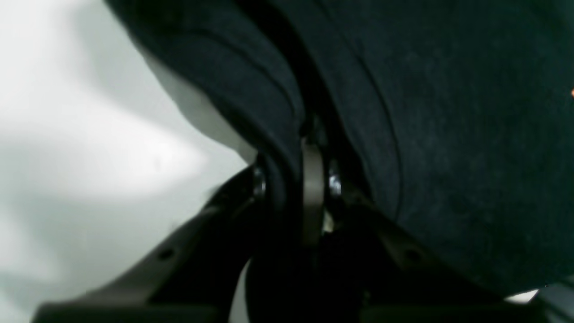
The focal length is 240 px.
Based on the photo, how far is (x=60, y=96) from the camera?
0.121m

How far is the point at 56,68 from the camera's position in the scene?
118 millimetres

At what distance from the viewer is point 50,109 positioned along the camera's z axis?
0.121 m

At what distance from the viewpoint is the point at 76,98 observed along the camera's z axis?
4.80 inches

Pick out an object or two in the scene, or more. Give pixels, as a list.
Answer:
- black cloth (448,135)
